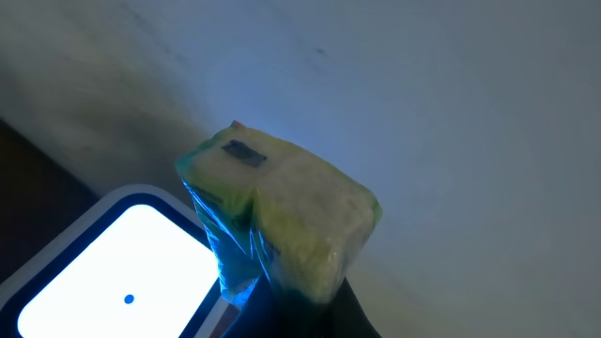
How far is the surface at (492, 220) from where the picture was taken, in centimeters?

17.3 cm

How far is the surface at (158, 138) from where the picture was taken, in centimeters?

21.0 cm

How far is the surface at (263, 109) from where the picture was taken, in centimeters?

18.2 cm

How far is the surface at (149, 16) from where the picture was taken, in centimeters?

17.6 cm

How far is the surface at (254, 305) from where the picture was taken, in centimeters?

6.7 cm

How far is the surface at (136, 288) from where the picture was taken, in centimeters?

15.2 cm

